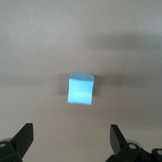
The approach-axis offset between the TCP and the blue block seen at (80, 90) is 15.4 cm.
For the TCP to aim directly at the blue block seen at (80, 90), the required in-plane correction is 1.2 cm right and 3.1 cm up.
